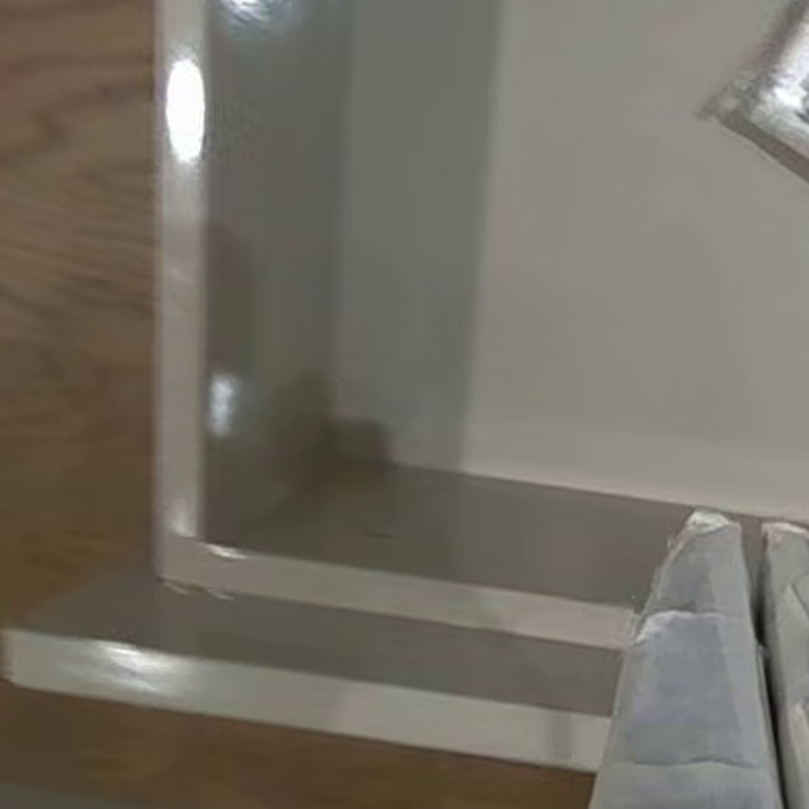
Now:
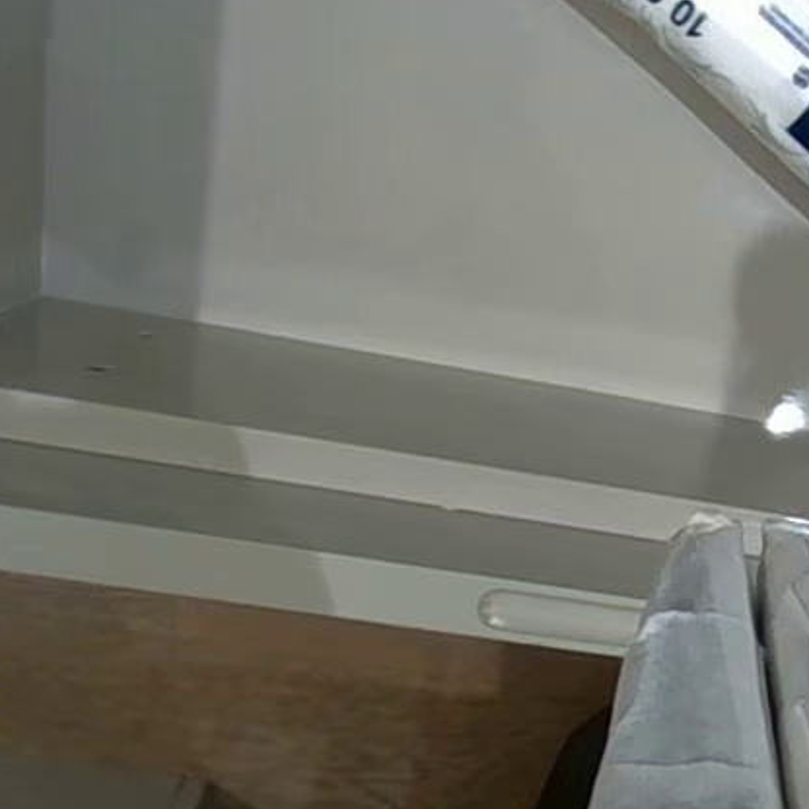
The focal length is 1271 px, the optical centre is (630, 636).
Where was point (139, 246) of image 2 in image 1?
[413, 407]
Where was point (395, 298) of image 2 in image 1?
[637, 444]
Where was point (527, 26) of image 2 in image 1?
[758, 195]
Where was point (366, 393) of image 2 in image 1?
[610, 543]
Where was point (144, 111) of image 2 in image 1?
[419, 292]
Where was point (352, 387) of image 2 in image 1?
[598, 536]
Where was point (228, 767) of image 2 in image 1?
out of view
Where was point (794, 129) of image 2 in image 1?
out of view
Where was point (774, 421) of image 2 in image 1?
out of view
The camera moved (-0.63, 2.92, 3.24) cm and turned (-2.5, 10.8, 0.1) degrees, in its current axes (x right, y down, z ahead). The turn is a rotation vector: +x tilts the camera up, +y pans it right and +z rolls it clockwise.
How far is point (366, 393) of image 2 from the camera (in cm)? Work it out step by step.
In image 1: (610, 543)
Lens distortion: small
Without the rotation = (610, 543) rotated by (2.5, -10.8, -0.1) degrees = (366, 485)
Disparity in y = 485 - 393 = 92 px
Pixels from centre = 485 - 636 = -151 px
Depth = (focal length * move down - pixels from centre * move ahead) / disparity = (1271 * 2.92 - (-151) * 3.24) / 92 = (3711.32 - (-489.24)) / 92 = 4200.56 / 92 = 45.7 cm
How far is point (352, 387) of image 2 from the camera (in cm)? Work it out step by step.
In image 1: (598, 536)
Lens distortion: small
Without the rotation = (598, 536) rotated by (2.5, -10.8, -0.1) degrees = (353, 477)
Disparity in y = 477 - 387 = 90 px
Pixels from centre = 477 - 636 = -159 px
Depth = (focal length * move down - pixels from centre * move ahead) / disparity = (1271 * 2.92 - (-159) * 3.24) / 90 = (3711.32 - (-515.16)) / 90 = 4226.48 / 90 = 47.0 cm
